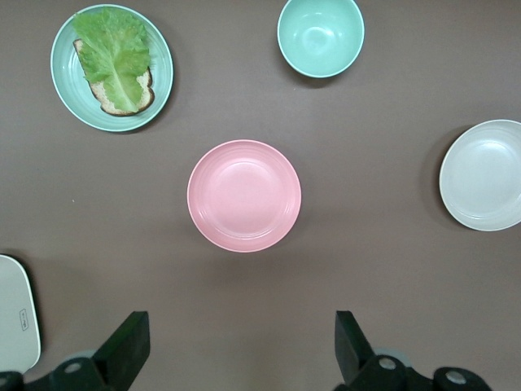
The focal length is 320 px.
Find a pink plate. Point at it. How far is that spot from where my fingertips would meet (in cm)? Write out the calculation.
Where the fingertips would meet: pixel (243, 318), depth ~ 16.4 cm
Pink plate: pixel (242, 185), depth ~ 56.7 cm
Ahead = object depth - fingertip depth = 56.7 - 16.4 = 40.3 cm
Right of the fingertips ~ -2.6 cm
Down from the fingertips ~ -8.7 cm
Straight-line distance = sqrt(ahead**2 + right**2 + down**2) = sqrt(40.3**2 + (-2.6)**2 + (-8.7)**2) = 41.3 cm
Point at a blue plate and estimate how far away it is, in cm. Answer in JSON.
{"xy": [73, 89], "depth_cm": 53.3}
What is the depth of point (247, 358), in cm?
61.8
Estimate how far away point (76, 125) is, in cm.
55.1
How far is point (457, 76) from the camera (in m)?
0.543
